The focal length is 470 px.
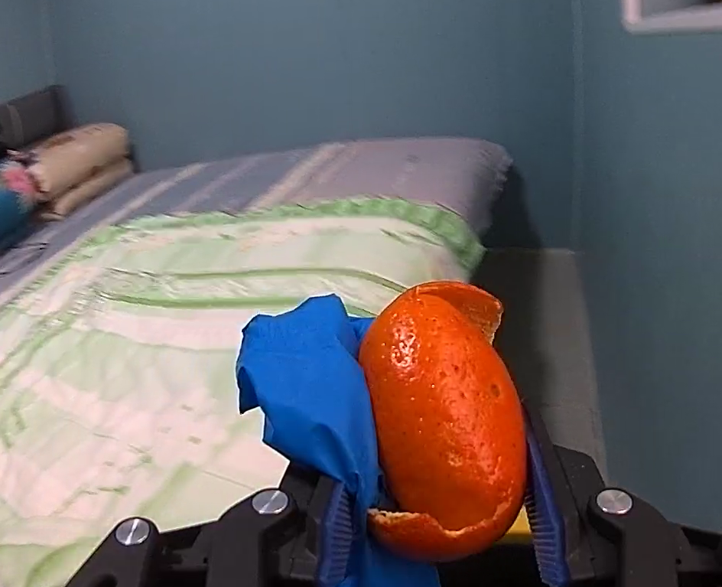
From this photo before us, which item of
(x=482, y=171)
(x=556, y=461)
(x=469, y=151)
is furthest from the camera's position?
(x=469, y=151)

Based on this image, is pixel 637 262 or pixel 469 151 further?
pixel 469 151

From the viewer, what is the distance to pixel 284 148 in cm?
190.8

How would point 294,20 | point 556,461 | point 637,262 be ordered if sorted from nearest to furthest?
point 556,461 < point 637,262 < point 294,20

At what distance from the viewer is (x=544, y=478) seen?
83 millimetres

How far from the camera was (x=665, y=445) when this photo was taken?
48.7cm

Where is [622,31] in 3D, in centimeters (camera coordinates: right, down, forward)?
(48.8, -52.2, 71.2)

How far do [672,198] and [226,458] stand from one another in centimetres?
60.2

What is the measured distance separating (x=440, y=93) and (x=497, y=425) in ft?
5.590

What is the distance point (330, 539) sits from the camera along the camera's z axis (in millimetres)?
75

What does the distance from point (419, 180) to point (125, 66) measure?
1.773m

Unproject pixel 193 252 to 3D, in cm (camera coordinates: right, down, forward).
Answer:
(-33.5, -7.9, 89.2)

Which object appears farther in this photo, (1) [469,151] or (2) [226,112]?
(2) [226,112]

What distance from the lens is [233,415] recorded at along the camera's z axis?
44.8cm

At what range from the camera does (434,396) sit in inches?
3.62

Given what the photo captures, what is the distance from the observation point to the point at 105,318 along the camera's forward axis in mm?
728

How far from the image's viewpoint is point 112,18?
6.012ft

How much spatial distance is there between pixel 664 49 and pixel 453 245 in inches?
19.97

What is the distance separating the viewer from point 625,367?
0.768 metres

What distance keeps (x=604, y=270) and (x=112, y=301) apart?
3.584 ft

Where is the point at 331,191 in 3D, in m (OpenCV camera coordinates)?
(-0.081, -0.264, 1.213)

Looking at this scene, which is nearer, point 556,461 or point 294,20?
point 556,461

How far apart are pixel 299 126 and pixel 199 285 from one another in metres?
1.266
